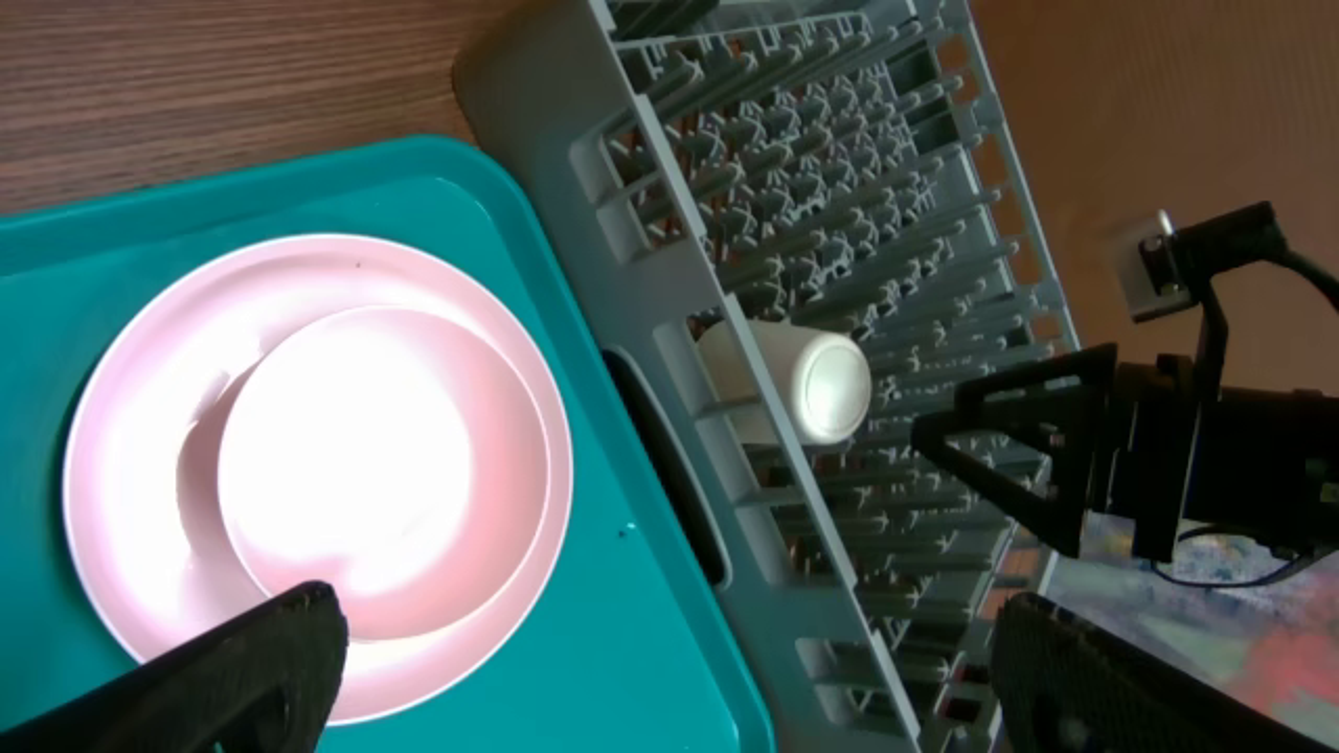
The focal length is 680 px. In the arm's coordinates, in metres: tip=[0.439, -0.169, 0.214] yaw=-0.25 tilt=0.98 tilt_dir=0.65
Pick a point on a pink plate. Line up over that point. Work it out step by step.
Pink plate: pixel (383, 457)
Spot straight below the gripper: (270, 576)
Error right in the picture ~ 0.037 m
Error up in the picture ~ 0.049 m
Picture right, in the arm's axes = (cos(yaw), sin(yaw)) = (cos(-0.25), sin(-0.25)) = (0.969, -0.247)
Picture up, in the arm's axes = (-sin(yaw), cos(yaw)) = (0.247, 0.969)
Move = error right * picture right + error up * picture up = 0.037 * (0.969, -0.247) + 0.049 * (0.247, 0.969) = (0.048, 0.038) m
Goal = tip + move = (0.439, -0.169) + (0.048, 0.038) = (0.487, -0.131) m
Length of the move = sqrt(0.048**2 + 0.038**2) = 0.061 m
Lined up before moving (within 0.02 m)? 0.061 >= 0.02, so no
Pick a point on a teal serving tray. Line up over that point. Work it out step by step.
Teal serving tray: pixel (616, 676)
Spot straight below the gripper: (270, 576)
Error right in the picture ~ 0.169 m
Error up in the picture ~ -0.052 m
Picture right, in the arm's axes = (cos(yaw), sin(yaw)) = (cos(-0.25), sin(-0.25)) = (0.969, -0.247)
Picture up, in the arm's axes = (-sin(yaw), cos(yaw)) = (0.247, 0.969)
Move = error right * picture right + error up * picture up = 0.169 * (0.969, -0.247) + (-0.052) * (0.247, 0.969) = (0.151, -0.092) m
Goal = tip + move = (0.439, -0.169) + (0.151, -0.092) = (0.590, -0.261) m
Length of the move = sqrt(0.151**2 + (-0.092)**2) = 0.177 m
Lined up before moving (within 0.02 m)? 0.177 >= 0.02, so no
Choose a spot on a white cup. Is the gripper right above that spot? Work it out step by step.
White cup: pixel (816, 358)
Spot straight below the gripper: (270, 576)
Error right in the picture ~ 0.206 m
Error up in the picture ~ 0.104 m
Picture right, in the arm's axes = (cos(yaw), sin(yaw)) = (cos(-0.25), sin(-0.25)) = (0.969, -0.247)
Picture up, in the arm's axes = (-sin(yaw), cos(yaw)) = (0.247, 0.969)
Move = error right * picture right + error up * picture up = 0.206 * (0.969, -0.247) + 0.104 * (0.247, 0.969) = (0.225, 0.050) m
Goal = tip + move = (0.439, -0.169) + (0.225, 0.050) = (0.664, -0.119) m
Length of the move = sqrt(0.225**2 + 0.050**2) = 0.230 m
Lined up (within 0.02 m)? 0.230 >= 0.02, so no
